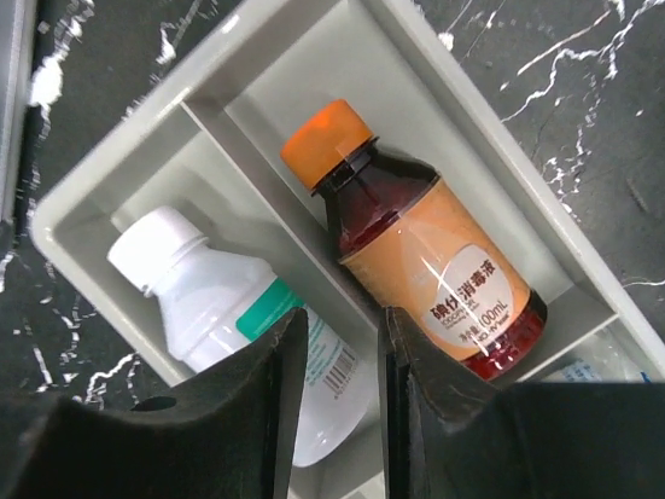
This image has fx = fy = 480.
Input: Along whichever side is longest, how long is the orange cap in cm?
Output: 2.6 centimetres
Input: Which sits further from the lens, the grey divided tray at (325,33) or the bottle at (408,241)?
Output: The grey divided tray
Input: Depth estimate for the orange cap, please. Give it in cm.
Output: 14.3 centimetres
Input: Tell me how wide the orange cap is. Give it in cm.
Output: 1.5 centimetres
